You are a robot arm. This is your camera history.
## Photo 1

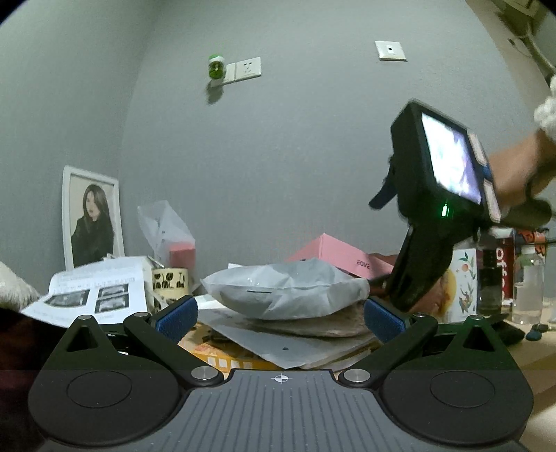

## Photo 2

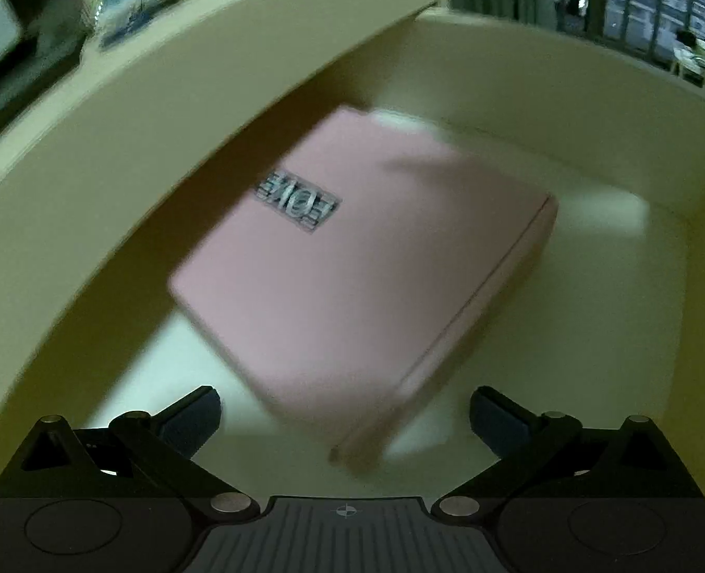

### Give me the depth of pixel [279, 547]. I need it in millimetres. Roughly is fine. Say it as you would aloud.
forty-nine millimetres

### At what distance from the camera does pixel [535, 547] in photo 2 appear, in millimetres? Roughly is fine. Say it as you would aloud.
forty-five millimetres

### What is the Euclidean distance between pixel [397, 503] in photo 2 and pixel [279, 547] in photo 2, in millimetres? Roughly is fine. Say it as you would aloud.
twenty-two millimetres

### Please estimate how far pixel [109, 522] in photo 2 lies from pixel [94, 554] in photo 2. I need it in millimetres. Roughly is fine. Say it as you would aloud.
nine millimetres

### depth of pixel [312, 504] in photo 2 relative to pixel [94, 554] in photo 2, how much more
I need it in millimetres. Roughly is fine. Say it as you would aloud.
twenty-one millimetres

